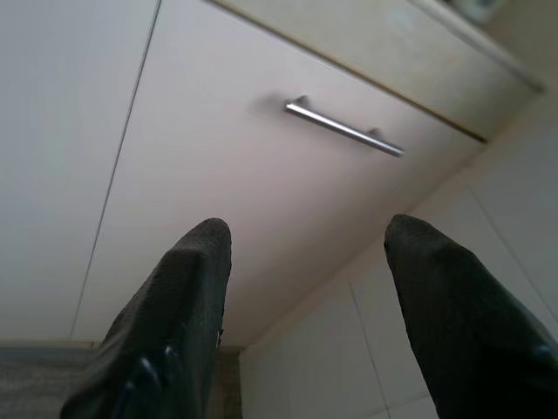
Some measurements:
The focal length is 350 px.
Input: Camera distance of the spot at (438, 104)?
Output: 0.369 meters.
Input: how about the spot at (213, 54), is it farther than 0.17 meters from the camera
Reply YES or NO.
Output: YES.
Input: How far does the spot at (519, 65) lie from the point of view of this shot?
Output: 0.357 meters.
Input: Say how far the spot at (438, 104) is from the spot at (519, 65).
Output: 0.086 meters.
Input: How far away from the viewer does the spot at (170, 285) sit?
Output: 0.063 meters.
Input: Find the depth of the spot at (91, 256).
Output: 0.520 meters.
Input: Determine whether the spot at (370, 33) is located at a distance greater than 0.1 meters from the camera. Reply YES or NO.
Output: YES.
